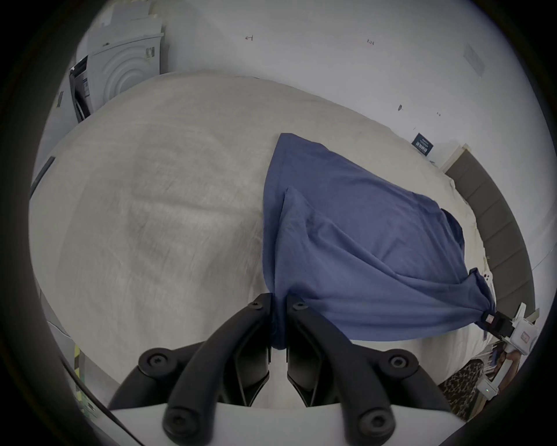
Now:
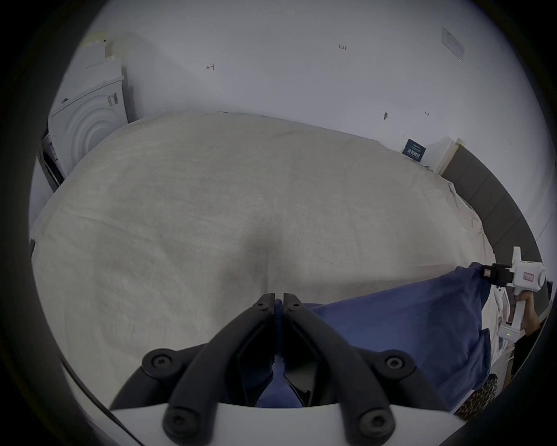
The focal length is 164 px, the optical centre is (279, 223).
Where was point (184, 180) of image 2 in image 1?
[230, 107]
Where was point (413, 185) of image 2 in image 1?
[414, 163]
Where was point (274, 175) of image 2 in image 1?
[302, 118]
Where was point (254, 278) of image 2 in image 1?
[287, 163]
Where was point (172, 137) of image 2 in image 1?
[213, 84]
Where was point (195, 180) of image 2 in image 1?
[240, 109]
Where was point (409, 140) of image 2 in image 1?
[419, 134]
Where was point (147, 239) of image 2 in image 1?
[199, 132]
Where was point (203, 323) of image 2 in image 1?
[243, 180]
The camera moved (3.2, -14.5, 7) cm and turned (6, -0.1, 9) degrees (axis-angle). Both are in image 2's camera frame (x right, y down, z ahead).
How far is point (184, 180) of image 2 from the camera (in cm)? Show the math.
Match in image 1: (230, 107)
Lens distortion: too large to triangulate
Depth ≈ 29.7 cm
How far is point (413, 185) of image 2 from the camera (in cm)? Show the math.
Match in image 1: (414, 163)
Lens distortion: too large to triangulate
Depth ≈ 48.0 cm
